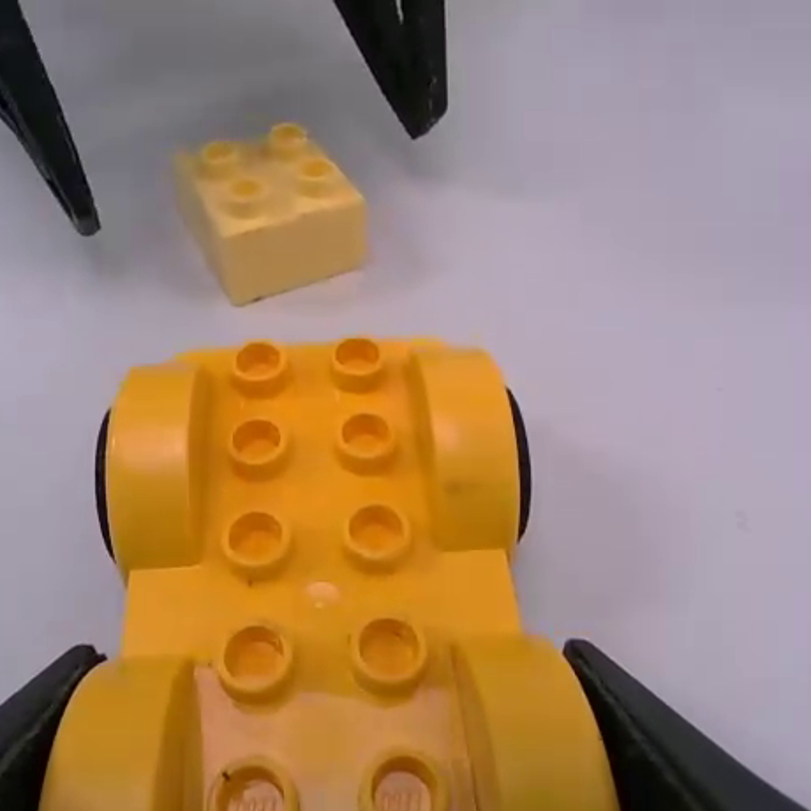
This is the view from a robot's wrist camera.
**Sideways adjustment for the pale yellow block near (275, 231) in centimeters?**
Just about 1.2 cm left.

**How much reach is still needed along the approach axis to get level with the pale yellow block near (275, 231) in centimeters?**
The pale yellow block near (275, 231): 7.8 cm.

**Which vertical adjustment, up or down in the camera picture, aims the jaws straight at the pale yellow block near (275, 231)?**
The answer is up.

